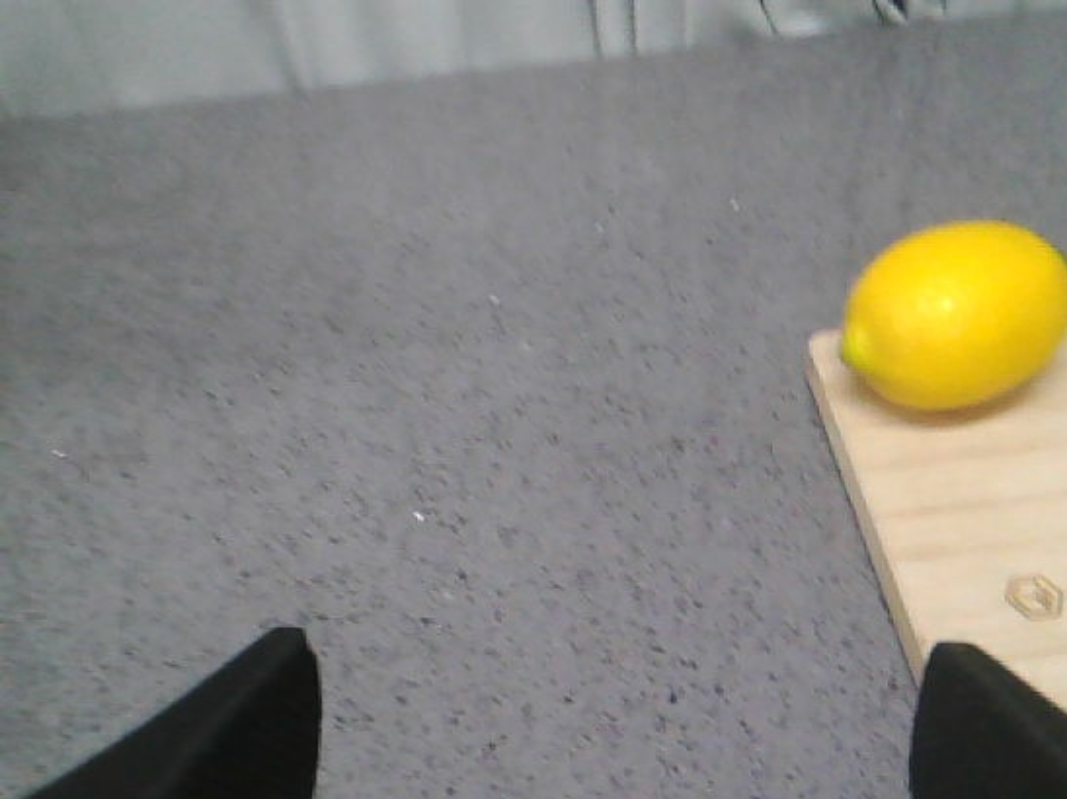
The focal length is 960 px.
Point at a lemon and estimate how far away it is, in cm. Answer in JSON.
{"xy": [960, 312], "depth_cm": 32.2}
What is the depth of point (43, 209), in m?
0.54
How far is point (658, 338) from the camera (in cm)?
43.1
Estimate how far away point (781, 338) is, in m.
0.43
